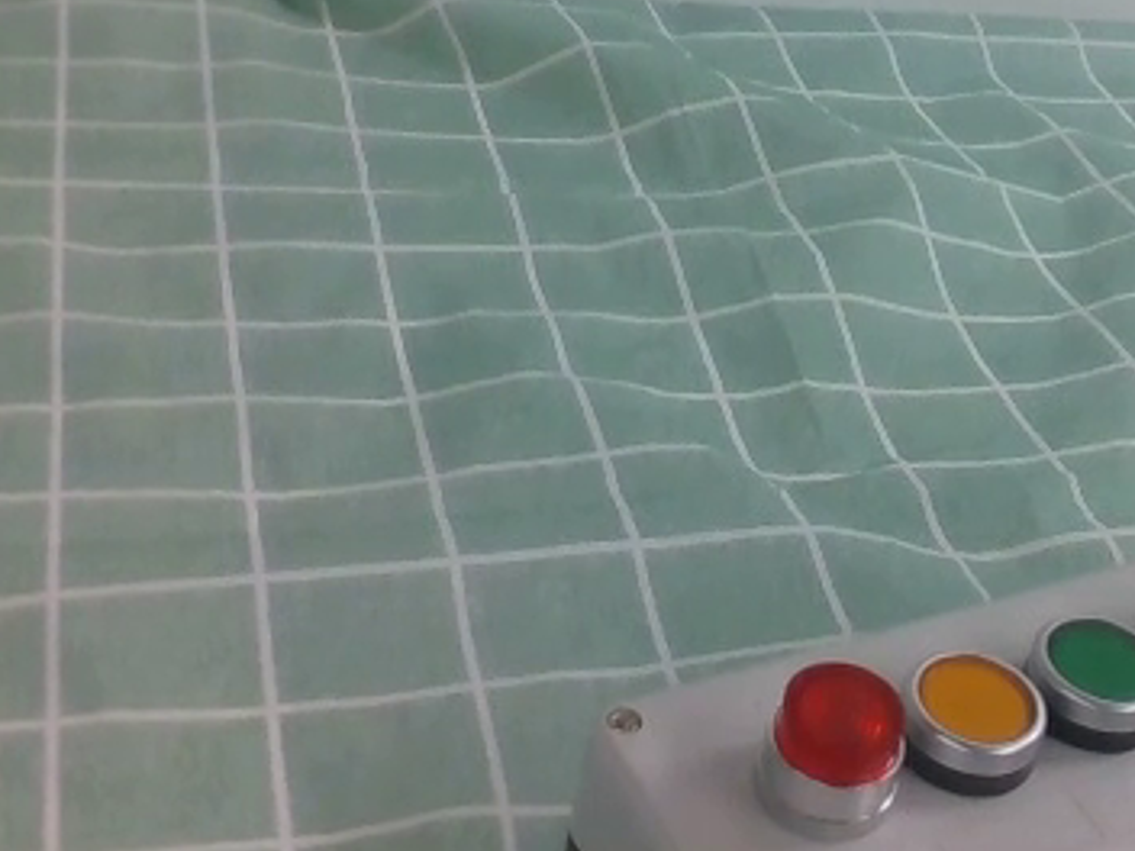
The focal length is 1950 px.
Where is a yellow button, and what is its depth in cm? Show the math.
Location: (972, 694)
Edges: (920, 699), (1030, 699)
Size in pixels = 1030 - 920 = 110 px
True size ≈ 2.3 cm
Depth = focal length × true size / size in pixels = 1950 × 2.3 / 110 = 40.8 cm
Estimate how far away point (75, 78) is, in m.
0.68
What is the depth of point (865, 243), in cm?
66.7
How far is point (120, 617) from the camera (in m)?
0.47
